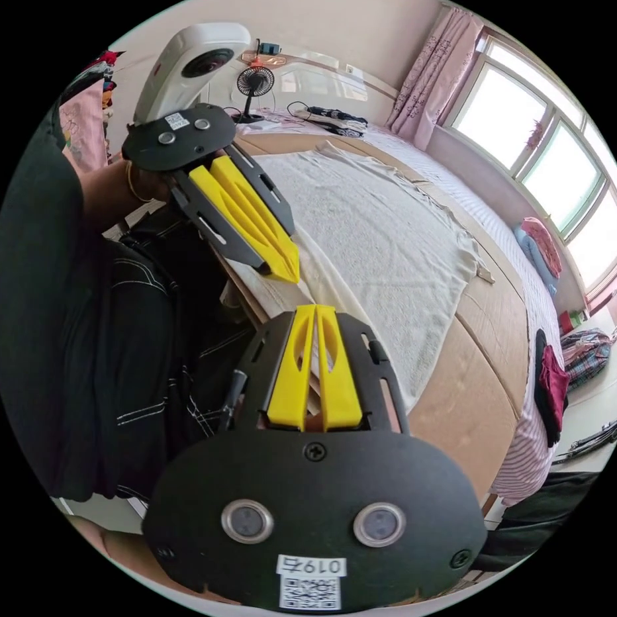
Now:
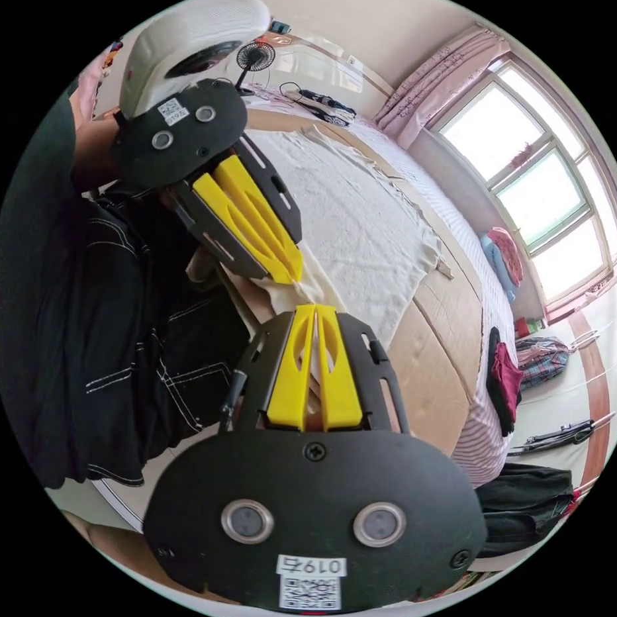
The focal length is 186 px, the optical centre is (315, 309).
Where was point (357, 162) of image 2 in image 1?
[378, 172]
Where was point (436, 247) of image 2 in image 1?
[473, 251]
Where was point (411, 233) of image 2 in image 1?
[445, 239]
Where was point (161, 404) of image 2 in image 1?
[194, 438]
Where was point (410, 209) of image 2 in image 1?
[440, 213]
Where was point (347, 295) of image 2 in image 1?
[384, 321]
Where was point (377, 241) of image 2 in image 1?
[411, 254]
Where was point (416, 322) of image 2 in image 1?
[460, 340]
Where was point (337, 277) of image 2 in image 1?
[372, 302]
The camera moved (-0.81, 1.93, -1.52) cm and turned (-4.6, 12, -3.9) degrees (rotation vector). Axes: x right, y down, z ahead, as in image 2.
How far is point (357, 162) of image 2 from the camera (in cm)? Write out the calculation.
Same point in image 1: (378, 172)
Lens distortion: too large to triangulate
Depth by eye ≈ 52.7 cm
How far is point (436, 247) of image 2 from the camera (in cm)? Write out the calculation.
Same point in image 1: (473, 251)
Lens distortion: too large to triangulate
Depth by eye ≈ 53.6 cm
